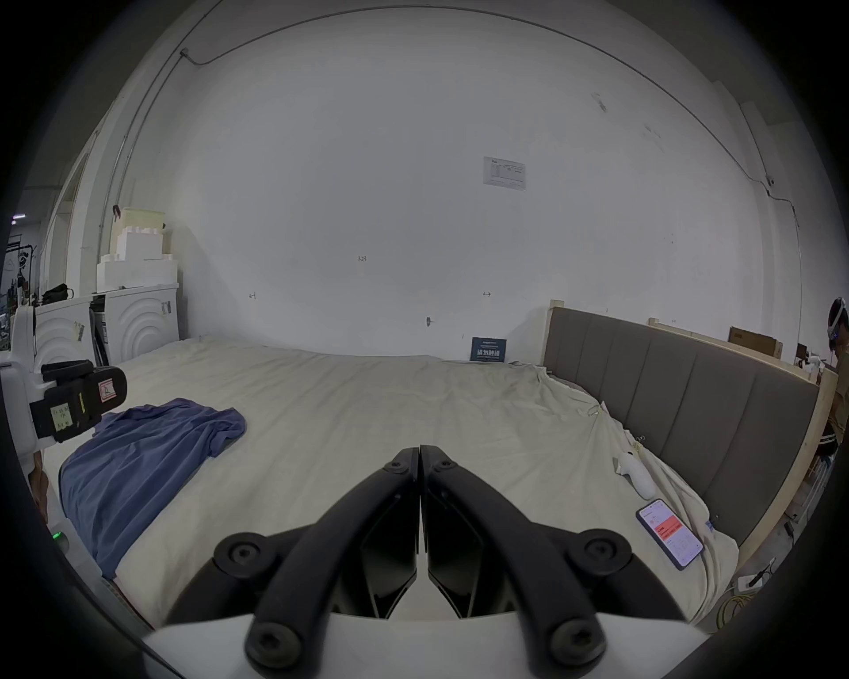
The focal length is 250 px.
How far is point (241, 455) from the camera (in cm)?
38.4
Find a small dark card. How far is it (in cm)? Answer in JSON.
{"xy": [484, 347], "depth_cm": 122.0}
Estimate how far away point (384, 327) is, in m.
1.200
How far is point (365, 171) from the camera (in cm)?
103.7
